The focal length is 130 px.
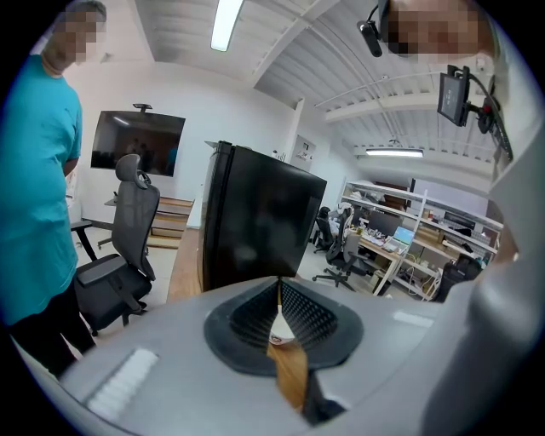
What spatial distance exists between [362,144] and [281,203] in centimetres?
370.5

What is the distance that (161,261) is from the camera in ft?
3.93

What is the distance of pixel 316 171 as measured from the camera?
7.711ft

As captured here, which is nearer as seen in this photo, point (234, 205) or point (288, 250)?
point (234, 205)

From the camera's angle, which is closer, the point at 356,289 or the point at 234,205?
the point at 234,205

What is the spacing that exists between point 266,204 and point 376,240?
7.643 feet

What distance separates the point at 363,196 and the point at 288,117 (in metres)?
2.82

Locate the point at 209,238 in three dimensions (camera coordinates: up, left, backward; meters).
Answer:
(-0.053, 0.167, -0.307)

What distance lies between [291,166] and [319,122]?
8.196ft

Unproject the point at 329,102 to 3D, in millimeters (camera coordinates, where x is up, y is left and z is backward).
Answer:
(2010, -943, -1712)

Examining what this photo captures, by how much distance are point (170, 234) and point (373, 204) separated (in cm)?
394.8

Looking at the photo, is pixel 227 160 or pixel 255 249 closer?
pixel 227 160

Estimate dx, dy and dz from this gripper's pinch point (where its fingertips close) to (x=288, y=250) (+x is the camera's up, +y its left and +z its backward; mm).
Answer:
(-70, -40, -350)

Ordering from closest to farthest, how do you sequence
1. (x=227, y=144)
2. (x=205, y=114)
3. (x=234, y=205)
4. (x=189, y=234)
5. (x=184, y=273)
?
(x=227, y=144), (x=234, y=205), (x=184, y=273), (x=189, y=234), (x=205, y=114)

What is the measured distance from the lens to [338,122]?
2.15 meters

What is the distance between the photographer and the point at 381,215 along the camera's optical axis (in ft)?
6.67

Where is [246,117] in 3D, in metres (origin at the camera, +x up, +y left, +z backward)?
(1.494, 0.430, -1.631)

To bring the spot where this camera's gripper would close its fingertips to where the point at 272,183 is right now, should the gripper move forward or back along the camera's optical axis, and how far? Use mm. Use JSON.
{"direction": "forward", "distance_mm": 230}

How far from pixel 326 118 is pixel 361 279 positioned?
10.360ft

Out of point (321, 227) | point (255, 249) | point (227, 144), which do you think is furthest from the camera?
point (321, 227)

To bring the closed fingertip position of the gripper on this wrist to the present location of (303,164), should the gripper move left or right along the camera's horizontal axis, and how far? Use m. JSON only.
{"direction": "right", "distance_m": 0.493}

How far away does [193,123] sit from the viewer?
1.34m

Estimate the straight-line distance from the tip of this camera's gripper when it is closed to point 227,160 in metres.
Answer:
0.27

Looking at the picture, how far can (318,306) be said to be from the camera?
6.8 cm

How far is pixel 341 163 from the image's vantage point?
2867 millimetres

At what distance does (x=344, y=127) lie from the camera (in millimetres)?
2270

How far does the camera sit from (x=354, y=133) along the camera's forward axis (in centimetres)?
234.5
